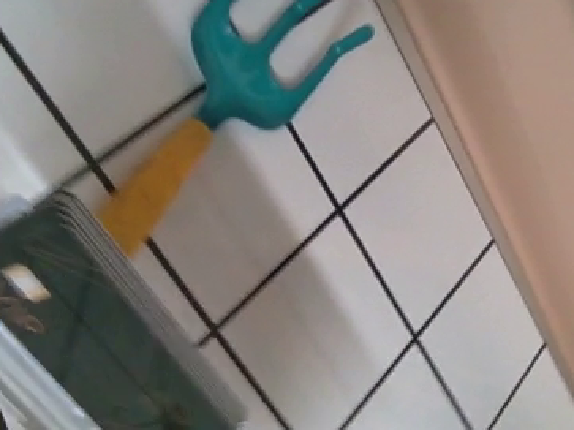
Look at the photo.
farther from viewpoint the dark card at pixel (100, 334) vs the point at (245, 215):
point at (245, 215)
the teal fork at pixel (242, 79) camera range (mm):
313
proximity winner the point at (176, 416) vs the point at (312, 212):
point at (176, 416)
